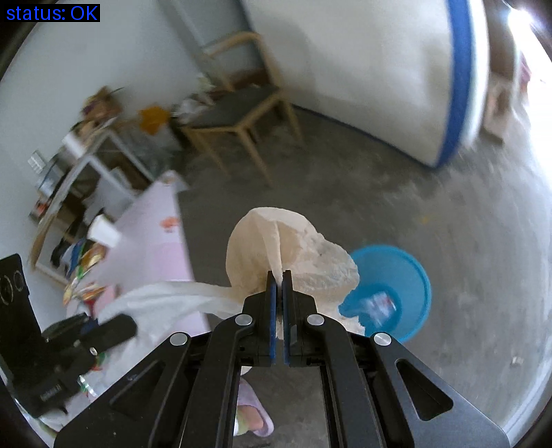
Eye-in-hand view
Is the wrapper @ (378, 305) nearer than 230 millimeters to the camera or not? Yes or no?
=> no
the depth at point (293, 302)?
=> The camera's distance to point (293, 302) comes out to 90 millimeters.
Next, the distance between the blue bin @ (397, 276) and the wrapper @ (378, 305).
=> The Euclidean distance from the blue bin @ (397, 276) to the wrapper @ (378, 305) measures 93 millimeters.
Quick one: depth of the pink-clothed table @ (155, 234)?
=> The z-distance from the camera to the pink-clothed table @ (155, 234) is 398 millimeters.
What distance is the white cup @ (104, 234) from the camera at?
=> In camera coordinates, the white cup @ (104, 234) has a depth of 411 millimeters.
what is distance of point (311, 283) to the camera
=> Relative to the camera, point (311, 283) sits at a depth of 134 millimeters.
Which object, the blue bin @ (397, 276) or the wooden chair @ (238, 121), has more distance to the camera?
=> Comparing how far the blue bin @ (397, 276) and the wooden chair @ (238, 121) are from the camera, the farther is the wooden chair.
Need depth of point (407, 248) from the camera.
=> The camera's distance to point (407, 248) comes out to 639 millimeters.
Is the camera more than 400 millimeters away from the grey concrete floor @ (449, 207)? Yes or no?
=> yes
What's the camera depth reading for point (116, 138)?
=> From where the picture was taken, point (116, 138) is about 1103 millimeters away.
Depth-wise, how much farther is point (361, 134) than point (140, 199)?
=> The depth gap between point (140, 199) and the farther point (361, 134) is 506 millimeters.
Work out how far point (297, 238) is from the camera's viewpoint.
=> The distance between the lens and point (297, 238) is 133 millimeters.
